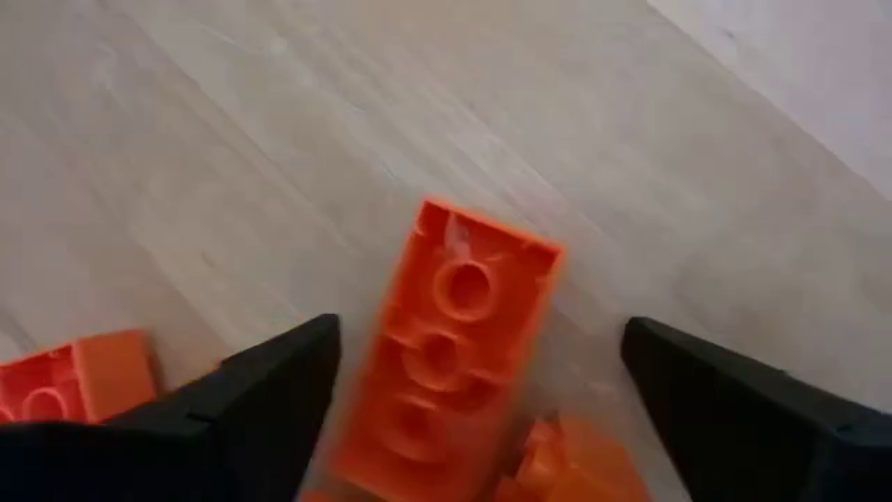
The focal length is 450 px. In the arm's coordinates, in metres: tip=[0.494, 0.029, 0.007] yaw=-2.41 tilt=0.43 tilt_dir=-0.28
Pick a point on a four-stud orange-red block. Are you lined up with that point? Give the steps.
Four-stud orange-red block: pixel (466, 301)
Where the gripper would land: (494, 329)
Offset right in the image ≈ -0.005 m
Offset up in the image ≈ 0.008 m
Image right, in the arm's axes = (cos(yaw), sin(yaw)) = (cos(-2.41), sin(-2.41)) = (-0.744, -0.668)
Image up, in the arm's axes = (-sin(yaw), cos(yaw)) = (0.668, -0.744)
Move = offset right × image right + offset up × image up = -0.005 × (-0.744, -0.668) + 0.008 × (0.668, -0.744) = (0.009, -0.003) m
Target = tip + move = (0.494, 0.029) + (0.009, -0.003) = (0.503, 0.026) m
Length of the move = √(0.009² + (-0.003)²) = 0.009 m
Lined up (within 0.02 m)? 0.009 < 0.02, so yes
